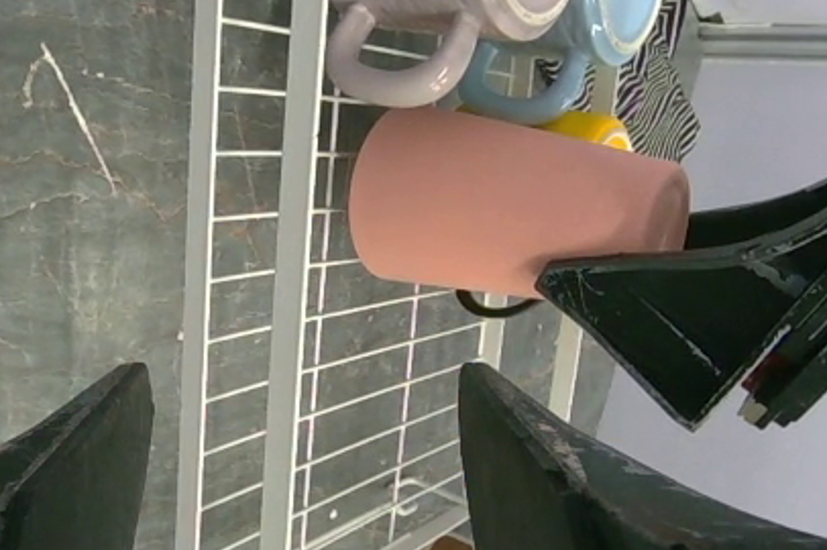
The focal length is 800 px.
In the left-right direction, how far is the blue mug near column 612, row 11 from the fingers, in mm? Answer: 145 mm right.
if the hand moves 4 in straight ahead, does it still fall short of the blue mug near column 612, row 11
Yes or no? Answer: Yes.
